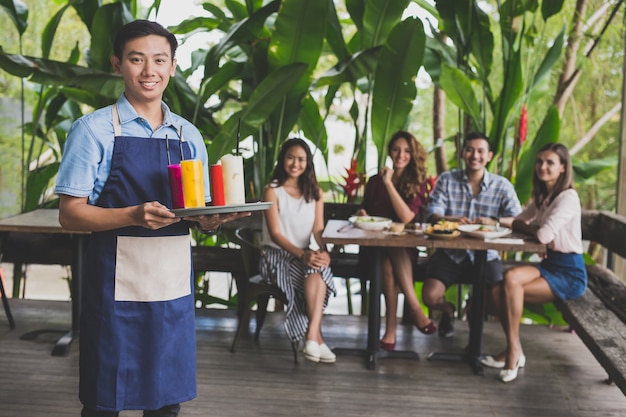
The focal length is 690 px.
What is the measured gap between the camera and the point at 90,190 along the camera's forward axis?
166 cm

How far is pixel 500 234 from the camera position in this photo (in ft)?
10.7

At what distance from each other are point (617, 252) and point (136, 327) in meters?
2.78

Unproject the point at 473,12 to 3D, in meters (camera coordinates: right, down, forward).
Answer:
(0.93, -1.14, 4.00)

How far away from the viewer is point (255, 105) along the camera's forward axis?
3.85m

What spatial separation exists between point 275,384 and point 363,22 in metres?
2.16

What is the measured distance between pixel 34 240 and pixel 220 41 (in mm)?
1670

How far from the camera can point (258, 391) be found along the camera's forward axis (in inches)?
122

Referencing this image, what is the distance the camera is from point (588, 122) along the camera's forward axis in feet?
19.0

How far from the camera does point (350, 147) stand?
19.8 ft

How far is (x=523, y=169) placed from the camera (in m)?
4.12

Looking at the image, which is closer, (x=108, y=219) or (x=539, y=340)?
(x=108, y=219)

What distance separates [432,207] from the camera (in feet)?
12.7

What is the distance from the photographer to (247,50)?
4.15 m

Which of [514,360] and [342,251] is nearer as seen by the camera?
[514,360]

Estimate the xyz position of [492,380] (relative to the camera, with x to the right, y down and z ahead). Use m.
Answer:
(0.86, 0.82, 3.30)

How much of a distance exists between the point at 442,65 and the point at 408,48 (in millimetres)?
299

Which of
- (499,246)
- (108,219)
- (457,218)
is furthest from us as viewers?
(457,218)

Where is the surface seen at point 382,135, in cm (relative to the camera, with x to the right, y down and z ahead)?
(42, -44, 414)

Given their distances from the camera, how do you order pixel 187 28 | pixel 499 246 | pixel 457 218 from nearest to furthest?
1. pixel 499 246
2. pixel 457 218
3. pixel 187 28

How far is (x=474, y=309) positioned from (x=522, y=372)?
381 millimetres

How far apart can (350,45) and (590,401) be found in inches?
101

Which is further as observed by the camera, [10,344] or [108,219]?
[10,344]
